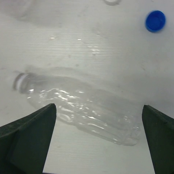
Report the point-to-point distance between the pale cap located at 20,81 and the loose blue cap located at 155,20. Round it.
about 25 cm
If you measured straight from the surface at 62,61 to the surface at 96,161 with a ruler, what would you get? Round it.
about 19 cm
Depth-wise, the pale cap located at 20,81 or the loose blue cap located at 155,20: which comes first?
the loose blue cap
